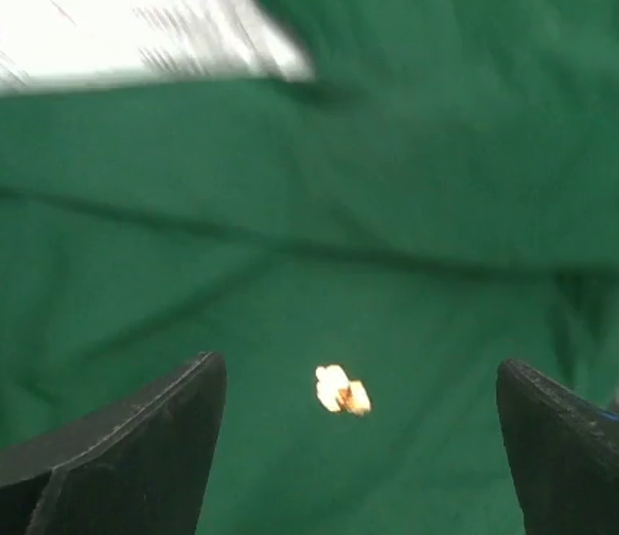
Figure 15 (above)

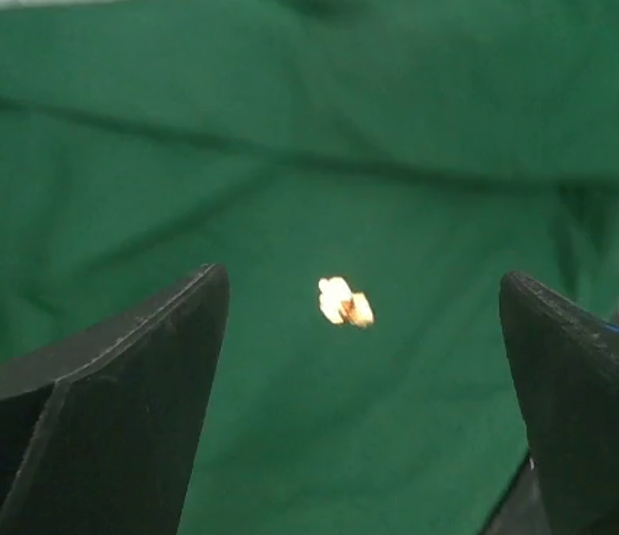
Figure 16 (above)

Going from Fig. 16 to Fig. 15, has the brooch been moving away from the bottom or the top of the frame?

the top

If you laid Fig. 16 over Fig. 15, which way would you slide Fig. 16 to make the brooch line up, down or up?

down

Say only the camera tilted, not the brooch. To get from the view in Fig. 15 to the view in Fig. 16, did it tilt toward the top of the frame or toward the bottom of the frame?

toward the bottom of the frame

